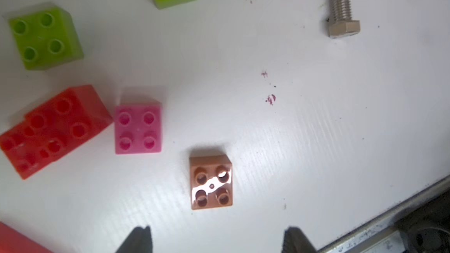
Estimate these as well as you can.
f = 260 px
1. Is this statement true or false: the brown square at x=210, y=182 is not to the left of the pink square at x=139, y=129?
True.
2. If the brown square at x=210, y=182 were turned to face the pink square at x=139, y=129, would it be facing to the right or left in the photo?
Left.
